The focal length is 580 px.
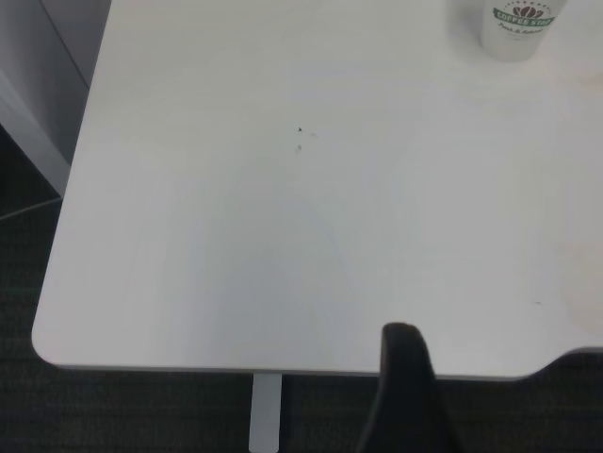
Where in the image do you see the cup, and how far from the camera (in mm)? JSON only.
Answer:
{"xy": [521, 23], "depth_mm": 544}

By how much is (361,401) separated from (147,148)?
91.7 centimetres

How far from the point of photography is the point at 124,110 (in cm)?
59.0

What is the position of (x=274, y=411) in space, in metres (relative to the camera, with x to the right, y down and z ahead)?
(-0.074, 0.393, 1.282)

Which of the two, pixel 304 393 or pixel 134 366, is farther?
pixel 304 393

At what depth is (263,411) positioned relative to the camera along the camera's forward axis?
4.211 feet

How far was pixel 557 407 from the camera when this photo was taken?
128.5 centimetres

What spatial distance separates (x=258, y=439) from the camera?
1261 mm

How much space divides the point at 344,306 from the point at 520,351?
145mm

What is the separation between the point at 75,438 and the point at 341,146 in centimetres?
108.8

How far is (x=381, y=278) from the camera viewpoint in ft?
1.64

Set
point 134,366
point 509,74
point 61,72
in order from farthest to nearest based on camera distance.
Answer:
1. point 61,72
2. point 509,74
3. point 134,366

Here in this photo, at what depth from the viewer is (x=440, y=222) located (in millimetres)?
520

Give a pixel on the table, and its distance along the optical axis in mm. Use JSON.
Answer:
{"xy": [282, 236], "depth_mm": 520}

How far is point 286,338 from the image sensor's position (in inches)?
18.86

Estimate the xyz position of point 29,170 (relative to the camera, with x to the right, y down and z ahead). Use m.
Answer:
(-0.785, -0.178, 1.645)

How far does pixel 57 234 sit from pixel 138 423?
0.92 metres

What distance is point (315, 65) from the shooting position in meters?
0.61

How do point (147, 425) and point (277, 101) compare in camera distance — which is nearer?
point (277, 101)
